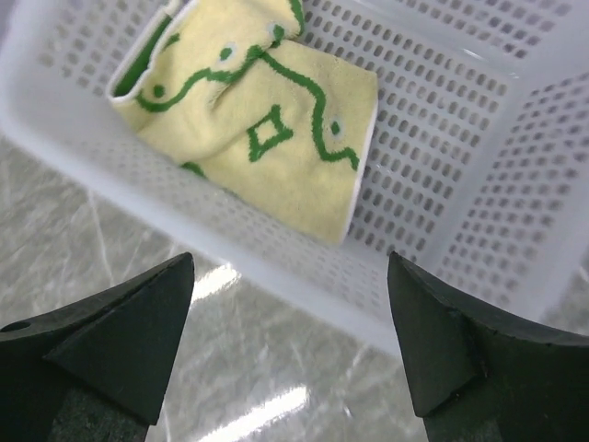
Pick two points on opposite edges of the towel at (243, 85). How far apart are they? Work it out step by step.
True span: about 19.1 cm
Edge pixels: (158, 37), (367, 154)
Span in the image = sqrt((367 - 158)^2 + (154 - 37)^2) = 240 px
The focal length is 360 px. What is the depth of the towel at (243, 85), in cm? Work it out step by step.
Depth = focal length * true span / span in the image = 360 * 19.1 / 240 = 28.7 cm
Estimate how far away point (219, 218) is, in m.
0.231
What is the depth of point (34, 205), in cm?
32.2
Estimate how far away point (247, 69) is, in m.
0.260
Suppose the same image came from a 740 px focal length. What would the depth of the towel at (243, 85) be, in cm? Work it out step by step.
Depth = focal length * true span / span in the image = 740 * 19.1 / 240 = 58.9 cm
